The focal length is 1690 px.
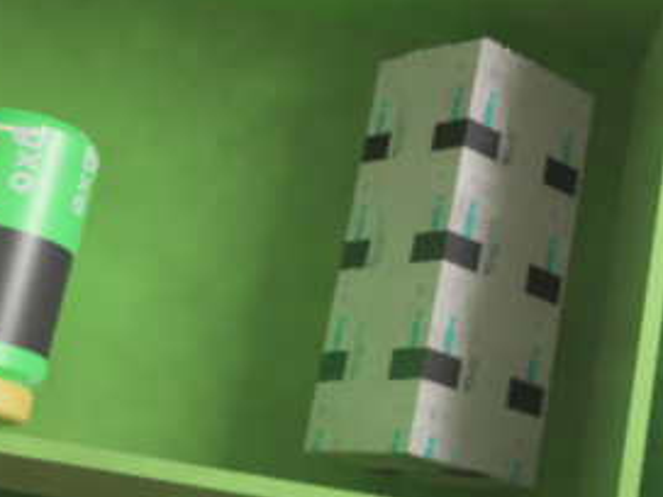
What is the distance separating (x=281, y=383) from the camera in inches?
31.84

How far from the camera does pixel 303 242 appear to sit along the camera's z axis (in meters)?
0.82

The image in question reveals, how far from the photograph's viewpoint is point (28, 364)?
765 mm

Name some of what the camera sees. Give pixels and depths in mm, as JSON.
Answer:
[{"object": "box", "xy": [454, 269], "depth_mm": 721}]

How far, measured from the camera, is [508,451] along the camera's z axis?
2.405 feet

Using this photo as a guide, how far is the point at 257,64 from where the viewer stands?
0.85 metres

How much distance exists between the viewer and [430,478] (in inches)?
30.23

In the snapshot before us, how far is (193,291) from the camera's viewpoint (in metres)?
0.82

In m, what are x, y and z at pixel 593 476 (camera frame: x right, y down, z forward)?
(0.113, 0.098, 0.727)

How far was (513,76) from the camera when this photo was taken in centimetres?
75.2
